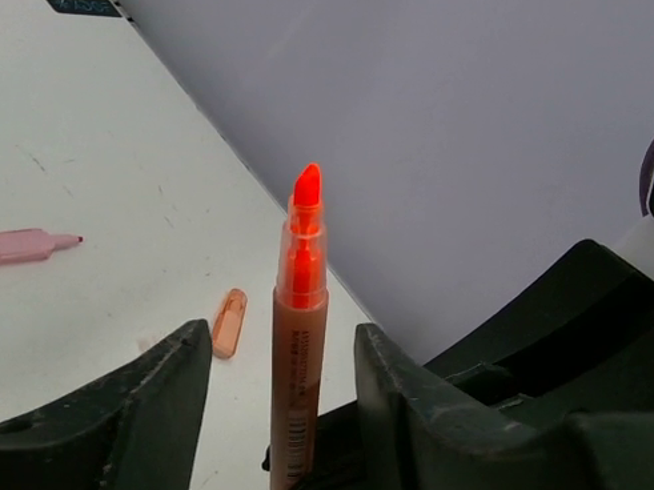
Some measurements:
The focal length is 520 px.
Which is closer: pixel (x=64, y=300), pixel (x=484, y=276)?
Pixel (x=64, y=300)
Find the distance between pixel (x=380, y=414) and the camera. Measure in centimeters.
9.7 centimetres
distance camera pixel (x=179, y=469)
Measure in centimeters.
11.1 centimetres
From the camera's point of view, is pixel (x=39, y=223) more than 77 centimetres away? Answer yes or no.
No
